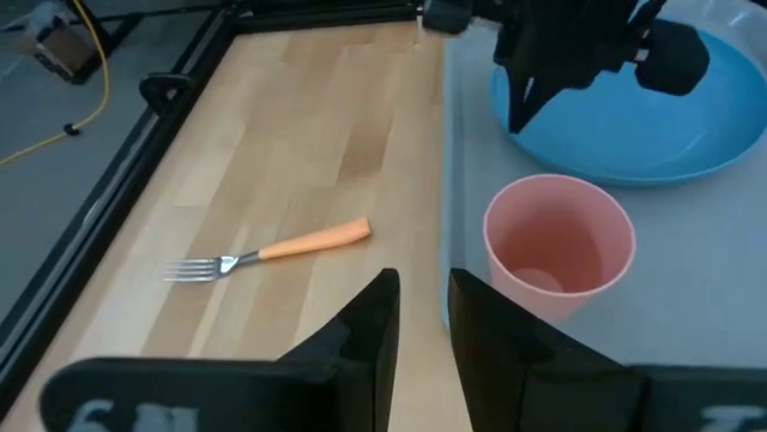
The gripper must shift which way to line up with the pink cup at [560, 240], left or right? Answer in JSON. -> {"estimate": "right"}
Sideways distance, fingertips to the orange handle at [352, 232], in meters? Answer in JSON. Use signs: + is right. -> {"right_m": -0.044}
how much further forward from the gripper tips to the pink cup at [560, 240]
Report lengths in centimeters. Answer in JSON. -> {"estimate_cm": 15.9}
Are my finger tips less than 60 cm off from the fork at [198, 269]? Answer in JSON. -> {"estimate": true}
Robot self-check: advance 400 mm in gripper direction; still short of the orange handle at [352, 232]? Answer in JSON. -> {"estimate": false}
